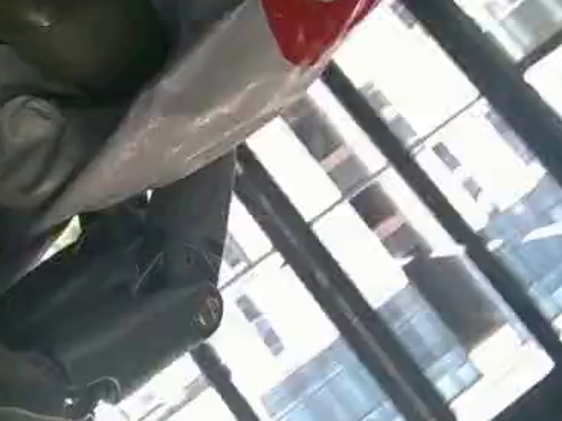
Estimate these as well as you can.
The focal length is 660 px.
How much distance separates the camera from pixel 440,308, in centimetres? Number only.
275.5
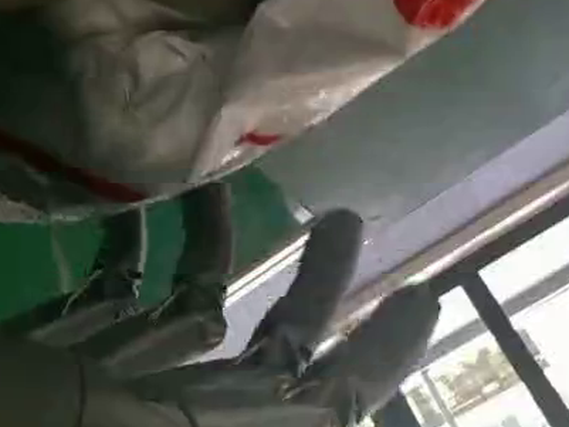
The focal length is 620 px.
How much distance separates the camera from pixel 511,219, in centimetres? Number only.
249.9
